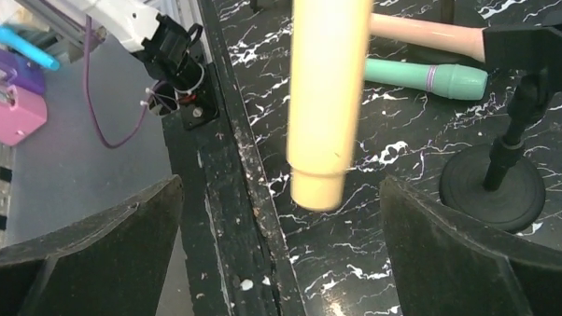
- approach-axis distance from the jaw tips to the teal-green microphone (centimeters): 27.3
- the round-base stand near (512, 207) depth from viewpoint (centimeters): 40.2
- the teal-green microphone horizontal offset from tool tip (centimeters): right by 21.9
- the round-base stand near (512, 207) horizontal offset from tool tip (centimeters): right by 25.5
